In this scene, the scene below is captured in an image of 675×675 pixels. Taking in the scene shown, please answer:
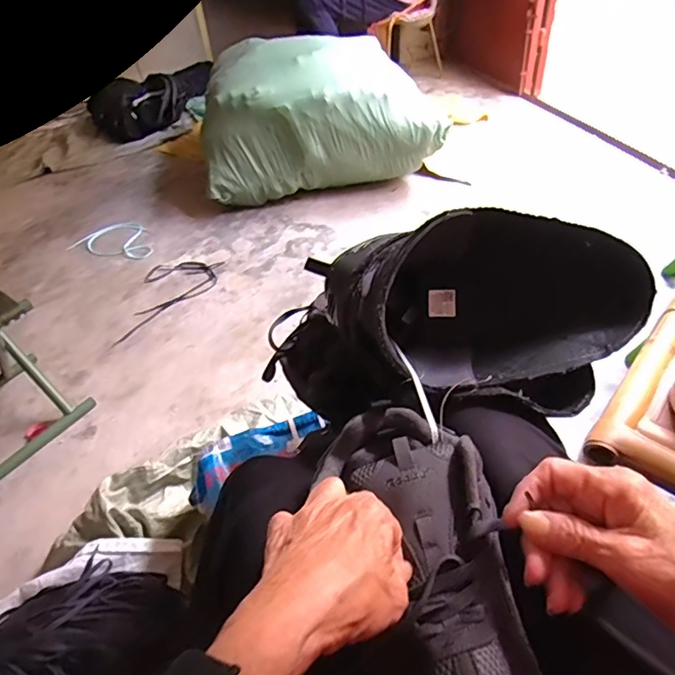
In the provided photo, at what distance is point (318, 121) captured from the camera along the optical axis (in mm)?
1507

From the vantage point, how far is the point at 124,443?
1057 millimetres

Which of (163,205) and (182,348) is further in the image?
(163,205)

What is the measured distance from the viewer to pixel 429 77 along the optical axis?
254.1cm

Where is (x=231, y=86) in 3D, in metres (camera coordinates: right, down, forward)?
(-0.315, -0.743, 1.528)

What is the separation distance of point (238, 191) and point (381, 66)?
57.1 centimetres

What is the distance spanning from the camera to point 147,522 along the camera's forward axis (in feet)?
2.765

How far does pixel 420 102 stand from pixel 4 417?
1.369 metres

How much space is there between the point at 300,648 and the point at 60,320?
138.2cm

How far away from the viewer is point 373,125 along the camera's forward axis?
153.4 centimetres

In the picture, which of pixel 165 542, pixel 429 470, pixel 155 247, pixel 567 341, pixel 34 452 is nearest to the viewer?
pixel 429 470

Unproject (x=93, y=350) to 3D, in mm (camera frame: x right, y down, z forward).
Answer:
(-606, 32, 1282)

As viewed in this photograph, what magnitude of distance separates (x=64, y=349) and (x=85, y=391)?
18.4cm

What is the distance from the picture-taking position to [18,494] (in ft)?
3.292

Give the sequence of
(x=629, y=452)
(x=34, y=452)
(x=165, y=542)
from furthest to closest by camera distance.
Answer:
1. (x=34, y=452)
2. (x=165, y=542)
3. (x=629, y=452)

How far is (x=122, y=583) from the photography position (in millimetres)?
756

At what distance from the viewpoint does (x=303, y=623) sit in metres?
0.208

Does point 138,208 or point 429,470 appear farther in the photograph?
point 138,208

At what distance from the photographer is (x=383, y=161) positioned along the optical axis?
161.7cm

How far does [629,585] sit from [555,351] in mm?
222

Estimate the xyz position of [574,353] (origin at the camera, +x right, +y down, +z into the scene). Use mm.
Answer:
(209, 14, 456)

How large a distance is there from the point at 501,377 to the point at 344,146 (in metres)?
1.274

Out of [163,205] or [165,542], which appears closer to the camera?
[165,542]
